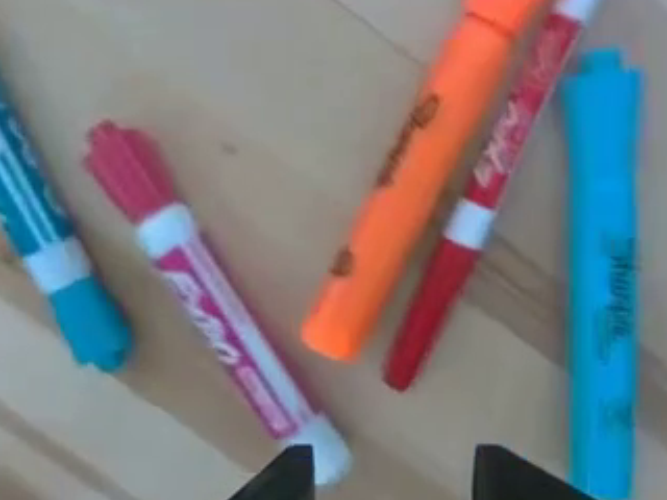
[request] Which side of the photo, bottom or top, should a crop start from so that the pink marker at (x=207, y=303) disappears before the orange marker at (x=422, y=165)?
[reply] Bottom.
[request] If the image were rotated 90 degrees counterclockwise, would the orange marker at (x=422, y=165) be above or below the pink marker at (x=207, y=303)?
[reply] Above.
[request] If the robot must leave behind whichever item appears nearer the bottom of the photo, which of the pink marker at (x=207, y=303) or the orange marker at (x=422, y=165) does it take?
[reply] The orange marker.
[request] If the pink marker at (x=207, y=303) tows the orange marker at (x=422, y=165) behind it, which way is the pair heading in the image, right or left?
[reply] Left.
